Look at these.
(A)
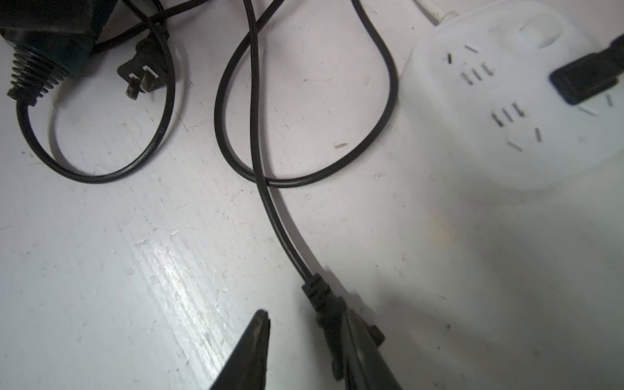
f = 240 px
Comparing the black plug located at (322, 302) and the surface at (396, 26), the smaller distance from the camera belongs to the black plug located at (322, 302).
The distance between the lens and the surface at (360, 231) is 0.135 m.
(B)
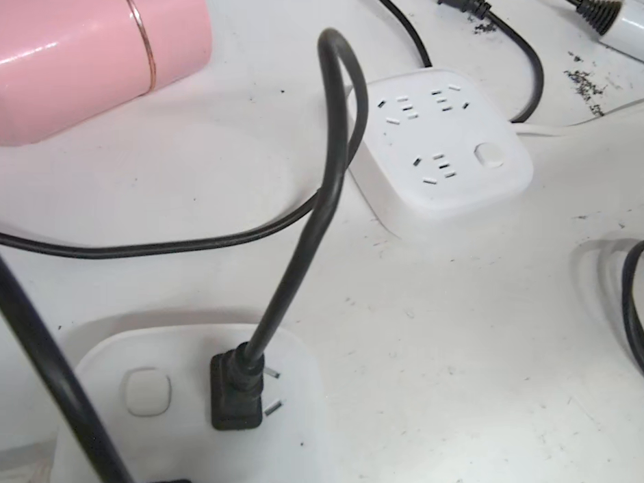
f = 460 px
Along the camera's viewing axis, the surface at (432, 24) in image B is 0.378 m out.
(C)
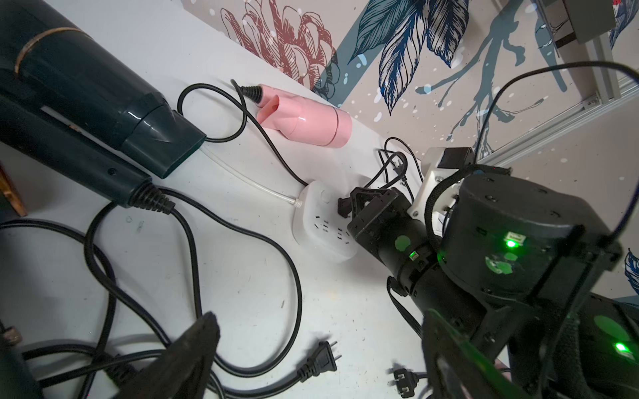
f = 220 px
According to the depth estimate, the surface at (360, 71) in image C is 0.520 m from the camera.
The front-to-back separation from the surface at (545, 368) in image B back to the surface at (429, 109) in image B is 0.040 m.
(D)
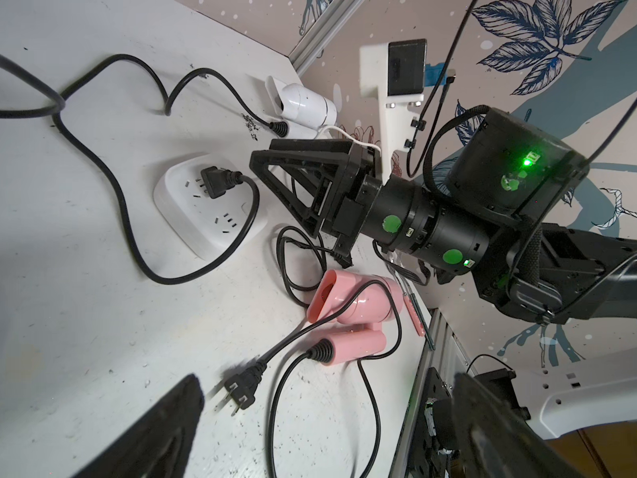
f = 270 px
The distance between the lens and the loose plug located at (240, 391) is 0.232 m.
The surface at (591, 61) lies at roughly 0.435 m from the camera.
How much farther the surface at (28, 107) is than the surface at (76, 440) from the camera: 0.052 m.
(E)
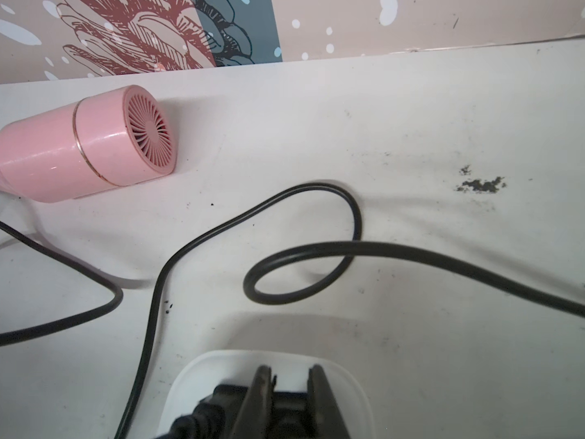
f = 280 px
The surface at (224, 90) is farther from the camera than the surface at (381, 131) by 0.067 m.
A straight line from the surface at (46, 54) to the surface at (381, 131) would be 0.473 m long.
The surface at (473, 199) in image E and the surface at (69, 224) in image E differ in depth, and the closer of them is the surface at (473, 199) in image E.
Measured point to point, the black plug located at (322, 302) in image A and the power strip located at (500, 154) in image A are 0.105 m apart.
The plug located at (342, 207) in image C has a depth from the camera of 0.328 m.
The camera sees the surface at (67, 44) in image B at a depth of 0.222 m.
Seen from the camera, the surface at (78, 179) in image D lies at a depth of 0.222 m.
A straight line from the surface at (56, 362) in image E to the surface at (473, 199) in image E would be 0.293 m long.
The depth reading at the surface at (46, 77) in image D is 0.237 m.
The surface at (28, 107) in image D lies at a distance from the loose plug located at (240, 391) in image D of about 0.274 m.
